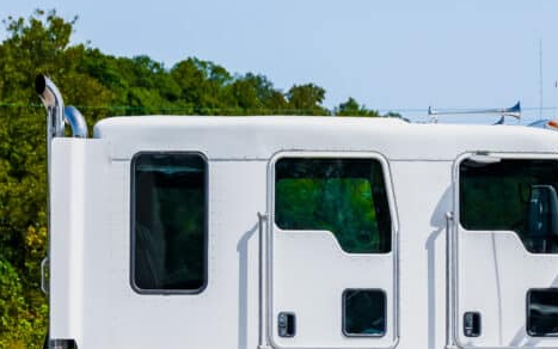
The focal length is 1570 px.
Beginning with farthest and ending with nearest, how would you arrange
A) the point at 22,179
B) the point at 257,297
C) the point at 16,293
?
1. the point at 22,179
2. the point at 16,293
3. the point at 257,297

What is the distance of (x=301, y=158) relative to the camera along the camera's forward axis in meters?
11.0

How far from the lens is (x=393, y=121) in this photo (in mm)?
11145

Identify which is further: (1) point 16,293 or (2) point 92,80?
(2) point 92,80

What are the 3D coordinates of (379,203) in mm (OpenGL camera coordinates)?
(701, -205, -10948)

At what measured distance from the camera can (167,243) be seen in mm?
11003

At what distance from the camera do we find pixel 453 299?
35.5 ft

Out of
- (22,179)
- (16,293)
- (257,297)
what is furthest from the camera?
(22,179)

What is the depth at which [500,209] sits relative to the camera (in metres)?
11.0

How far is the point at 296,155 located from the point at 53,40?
63.6 m

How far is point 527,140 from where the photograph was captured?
1102 cm

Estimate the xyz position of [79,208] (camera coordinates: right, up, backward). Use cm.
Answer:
(-140, -24, -1099)

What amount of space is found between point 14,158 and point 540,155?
6224 cm

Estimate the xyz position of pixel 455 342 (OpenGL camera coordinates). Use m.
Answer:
(1.22, -1.16, -10.82)

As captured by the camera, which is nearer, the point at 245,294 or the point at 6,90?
the point at 245,294

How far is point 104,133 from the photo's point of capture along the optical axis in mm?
11124

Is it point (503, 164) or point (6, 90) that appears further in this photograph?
point (6, 90)

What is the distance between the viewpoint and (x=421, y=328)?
1083cm

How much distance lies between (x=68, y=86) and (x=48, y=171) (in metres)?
60.8

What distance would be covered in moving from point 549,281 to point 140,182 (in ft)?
9.65

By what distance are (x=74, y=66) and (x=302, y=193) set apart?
6393cm

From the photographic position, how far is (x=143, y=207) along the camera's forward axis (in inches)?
435

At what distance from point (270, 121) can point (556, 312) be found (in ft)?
7.89
